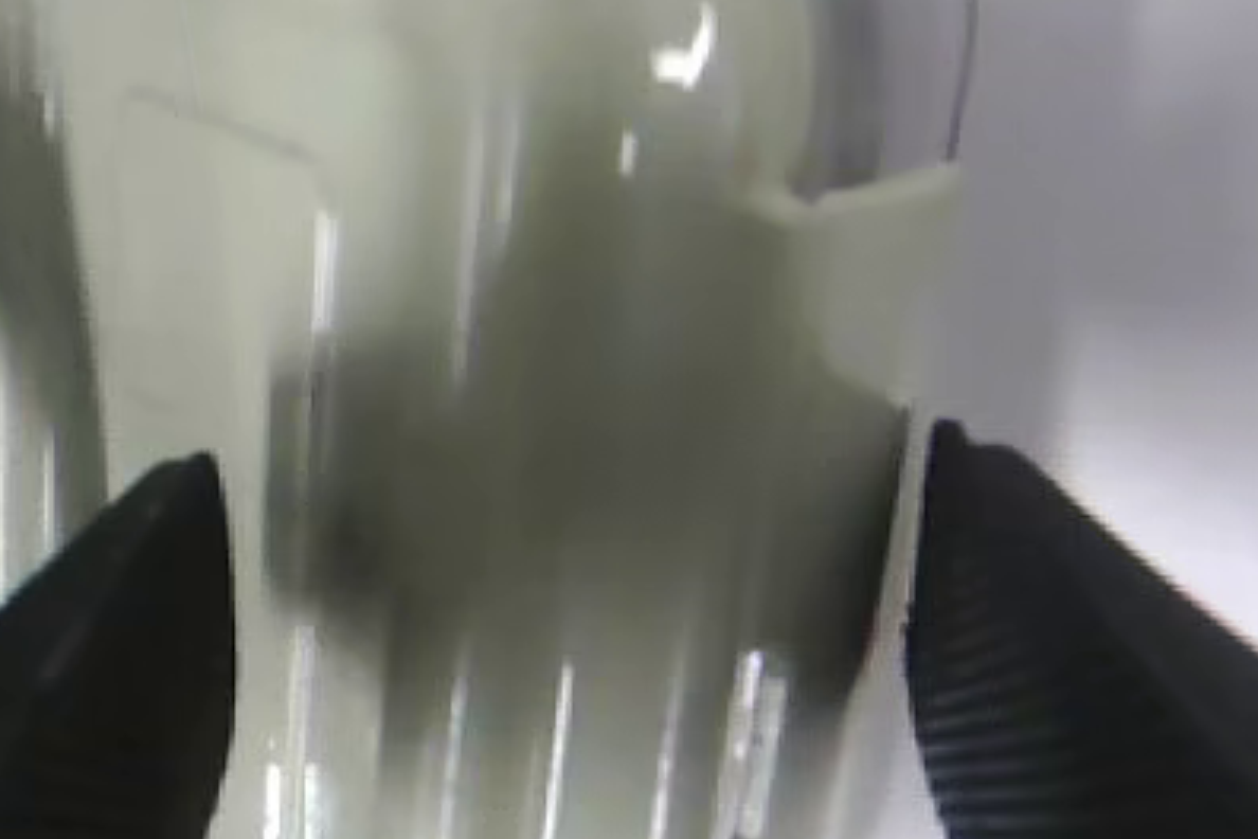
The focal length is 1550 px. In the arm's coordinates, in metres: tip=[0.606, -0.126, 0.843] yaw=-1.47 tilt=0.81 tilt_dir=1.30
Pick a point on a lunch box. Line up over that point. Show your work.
Lunch box: pixel (452, 144)
Spot straight below the gripper: (573, 539)
Gap right in the image ≈ 0.003 m
Gap up in the image ≈ 0.033 m
Image right, in the arm's axes = (cos(yaw), sin(yaw)) = (cos(-1.47), sin(-1.47)) = (0.101, -0.995)
Image up, in the arm's axes = (-sin(yaw), cos(yaw)) = (0.995, 0.101)
Move = gap right × image right + gap up × image up = 0.003 × (0.101, -0.995) + 0.033 × (0.995, 0.101) = (0.033, 0.000) m
Target = tip + move = (0.606, -0.126) + (0.033, 0.000) = (0.639, -0.126) m
Length of the move = √(0.033² + 0.000²) = 0.033 m
Lined up to begin with (within 0.02 m)? 0.033 ≥ 0.02, so no
